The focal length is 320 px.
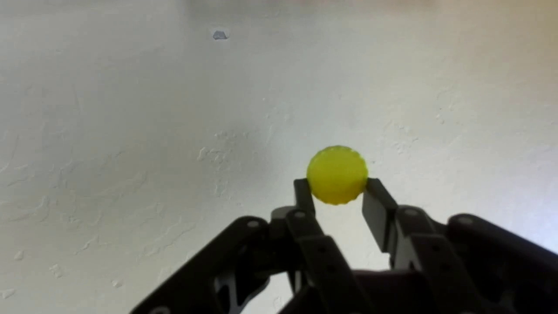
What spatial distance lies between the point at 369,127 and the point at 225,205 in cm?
16.9

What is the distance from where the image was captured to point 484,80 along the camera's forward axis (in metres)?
0.382

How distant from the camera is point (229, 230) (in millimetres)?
114

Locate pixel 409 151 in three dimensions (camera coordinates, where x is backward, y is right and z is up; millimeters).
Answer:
(-350, 141, 8)

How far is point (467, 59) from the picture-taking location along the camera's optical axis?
377mm

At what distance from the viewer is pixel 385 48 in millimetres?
347

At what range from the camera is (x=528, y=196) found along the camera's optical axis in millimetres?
394

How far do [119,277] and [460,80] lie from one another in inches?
16.04

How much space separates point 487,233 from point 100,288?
28.0cm

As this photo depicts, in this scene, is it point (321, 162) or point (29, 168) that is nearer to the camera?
point (321, 162)

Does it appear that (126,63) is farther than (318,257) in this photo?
Yes

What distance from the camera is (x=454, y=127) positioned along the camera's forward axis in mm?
368

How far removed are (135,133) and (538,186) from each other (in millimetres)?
467

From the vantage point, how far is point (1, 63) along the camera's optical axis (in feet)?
0.829

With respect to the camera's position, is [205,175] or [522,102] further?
[522,102]

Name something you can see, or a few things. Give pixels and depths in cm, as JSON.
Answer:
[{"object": "round yellow plastic chip", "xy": [336, 174], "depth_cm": 16.6}]

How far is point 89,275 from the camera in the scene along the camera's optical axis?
0.262 metres

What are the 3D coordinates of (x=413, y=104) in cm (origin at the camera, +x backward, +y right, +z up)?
(-35.4, 14.6, 6.1)
